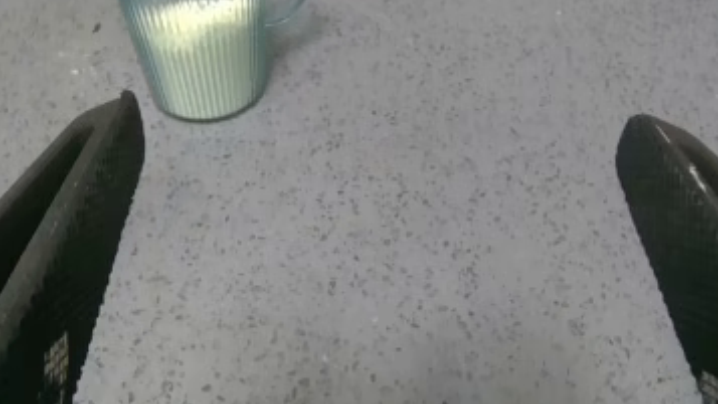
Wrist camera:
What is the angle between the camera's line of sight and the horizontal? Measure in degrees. 51
